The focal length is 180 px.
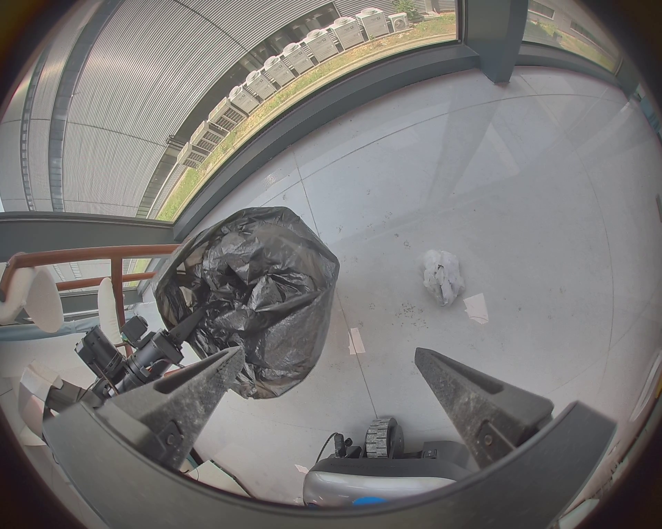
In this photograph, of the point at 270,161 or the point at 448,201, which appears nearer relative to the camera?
the point at 448,201

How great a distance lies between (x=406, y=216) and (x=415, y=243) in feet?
0.207

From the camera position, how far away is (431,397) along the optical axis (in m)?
0.354

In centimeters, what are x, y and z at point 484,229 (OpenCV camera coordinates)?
(33.2, -7.7, 30.6)

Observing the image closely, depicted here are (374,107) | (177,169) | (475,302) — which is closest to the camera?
(475,302)

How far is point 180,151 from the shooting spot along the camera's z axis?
1.383ft

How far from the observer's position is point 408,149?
1.189ft

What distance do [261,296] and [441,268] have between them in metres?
0.291

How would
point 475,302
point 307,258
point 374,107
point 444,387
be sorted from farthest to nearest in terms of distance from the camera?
point 374,107 > point 475,302 > point 307,258 > point 444,387

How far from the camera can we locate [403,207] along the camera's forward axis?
377 mm

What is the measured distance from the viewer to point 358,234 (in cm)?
42.2

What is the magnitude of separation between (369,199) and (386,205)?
0.046 m

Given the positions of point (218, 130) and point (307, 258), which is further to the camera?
point (218, 130)

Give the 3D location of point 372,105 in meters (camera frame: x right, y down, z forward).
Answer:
(0.117, -0.443, 0.387)

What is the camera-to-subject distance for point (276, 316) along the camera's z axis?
18.2 cm

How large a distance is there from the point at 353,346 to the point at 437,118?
620 mm

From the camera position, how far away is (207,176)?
1.901 ft

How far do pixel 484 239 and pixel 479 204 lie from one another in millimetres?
77

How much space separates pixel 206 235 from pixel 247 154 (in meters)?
0.462

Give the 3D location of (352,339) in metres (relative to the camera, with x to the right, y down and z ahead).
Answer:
(0.058, 0.190, 0.437)

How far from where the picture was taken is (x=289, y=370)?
0.677 ft

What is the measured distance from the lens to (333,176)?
1.451 ft
